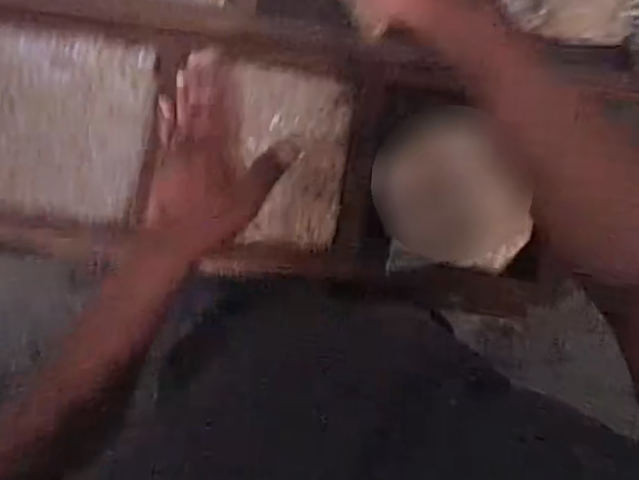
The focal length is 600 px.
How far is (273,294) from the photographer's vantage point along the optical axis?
1.857 feet

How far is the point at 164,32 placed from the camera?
22.60 inches

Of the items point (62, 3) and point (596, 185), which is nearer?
point (62, 3)

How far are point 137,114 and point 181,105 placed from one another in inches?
2.21

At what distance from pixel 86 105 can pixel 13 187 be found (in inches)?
4.33

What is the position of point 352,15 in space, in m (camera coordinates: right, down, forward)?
(0.029, -0.202, 0.531)

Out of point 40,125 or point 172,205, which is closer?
point 172,205

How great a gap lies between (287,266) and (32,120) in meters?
0.293

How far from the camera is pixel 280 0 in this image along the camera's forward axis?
0.598m

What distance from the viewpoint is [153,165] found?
0.557 m

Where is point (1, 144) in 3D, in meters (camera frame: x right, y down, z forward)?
(-0.315, -0.095, 0.568)

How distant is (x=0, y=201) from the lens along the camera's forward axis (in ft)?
1.867

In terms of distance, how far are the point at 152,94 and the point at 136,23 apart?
7.8 centimetres

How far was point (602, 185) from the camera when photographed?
75.6cm

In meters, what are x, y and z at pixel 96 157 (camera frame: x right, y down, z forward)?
(-0.222, -0.082, 0.577)

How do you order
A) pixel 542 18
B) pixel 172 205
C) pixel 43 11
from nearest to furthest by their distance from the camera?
pixel 172 205, pixel 43 11, pixel 542 18

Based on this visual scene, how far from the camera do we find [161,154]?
0.553 metres

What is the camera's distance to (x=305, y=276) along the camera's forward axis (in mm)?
579

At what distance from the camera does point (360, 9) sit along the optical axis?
1.722 feet

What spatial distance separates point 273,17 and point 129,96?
16.6cm

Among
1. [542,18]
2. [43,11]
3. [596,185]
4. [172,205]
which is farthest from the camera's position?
[596,185]

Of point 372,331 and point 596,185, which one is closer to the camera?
point 372,331

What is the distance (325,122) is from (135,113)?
0.190 meters
